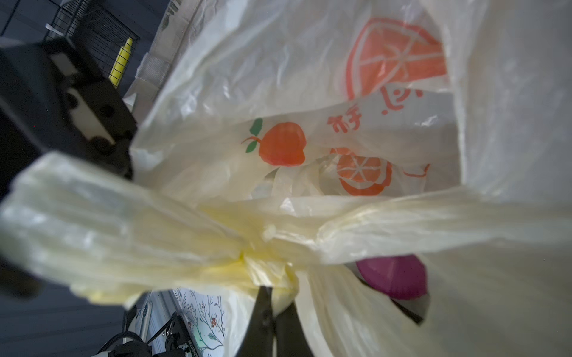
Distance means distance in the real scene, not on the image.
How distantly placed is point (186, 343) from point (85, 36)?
25.66 inches

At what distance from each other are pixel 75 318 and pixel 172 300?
0.257 metres

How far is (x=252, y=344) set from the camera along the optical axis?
0.058 meters

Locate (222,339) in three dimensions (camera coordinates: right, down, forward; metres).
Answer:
(-0.097, 0.283, 0.365)

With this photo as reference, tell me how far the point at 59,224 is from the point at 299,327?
7.1 centimetres

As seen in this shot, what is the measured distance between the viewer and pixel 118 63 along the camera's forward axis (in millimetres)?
375

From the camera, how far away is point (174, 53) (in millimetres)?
293

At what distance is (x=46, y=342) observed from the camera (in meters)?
0.491

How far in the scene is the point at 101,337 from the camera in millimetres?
569

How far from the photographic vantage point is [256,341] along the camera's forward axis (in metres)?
0.059

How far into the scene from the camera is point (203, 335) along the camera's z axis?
1.319ft

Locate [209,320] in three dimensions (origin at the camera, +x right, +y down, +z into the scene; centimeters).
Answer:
(-13.4, 27.7, 40.3)

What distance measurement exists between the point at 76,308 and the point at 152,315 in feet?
0.605

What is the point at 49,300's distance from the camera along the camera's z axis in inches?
19.00

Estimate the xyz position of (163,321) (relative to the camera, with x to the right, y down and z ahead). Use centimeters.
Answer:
(-29.1, 35.9, 51.9)

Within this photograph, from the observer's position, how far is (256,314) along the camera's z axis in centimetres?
6.7
